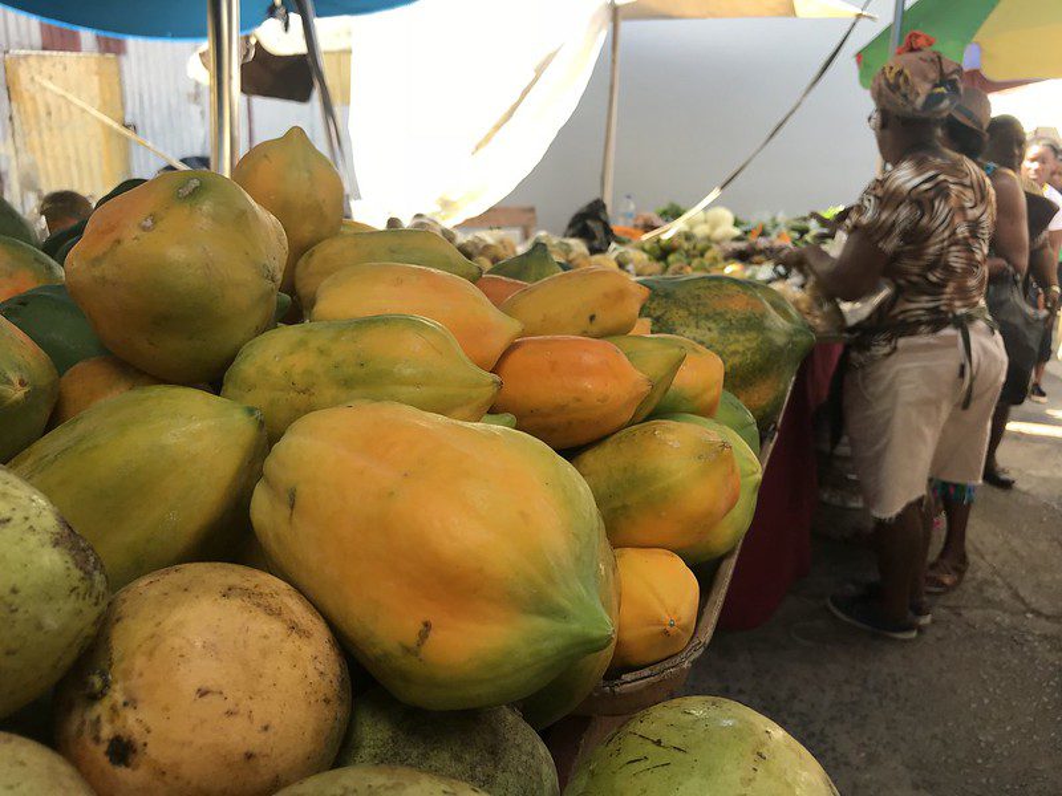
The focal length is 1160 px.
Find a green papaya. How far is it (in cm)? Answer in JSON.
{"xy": [357, 369], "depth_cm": 103.4}
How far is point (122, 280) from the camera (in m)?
1.030
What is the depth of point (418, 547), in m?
0.893
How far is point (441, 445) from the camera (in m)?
0.926
